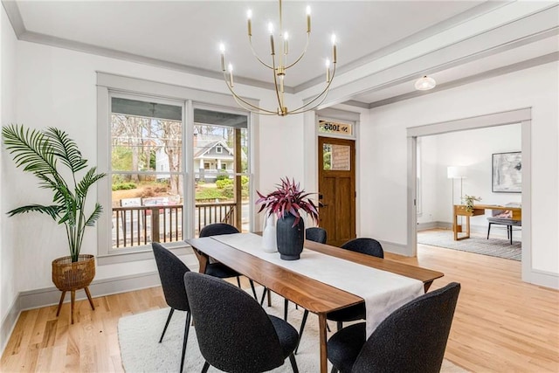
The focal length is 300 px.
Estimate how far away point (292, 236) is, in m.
2.000
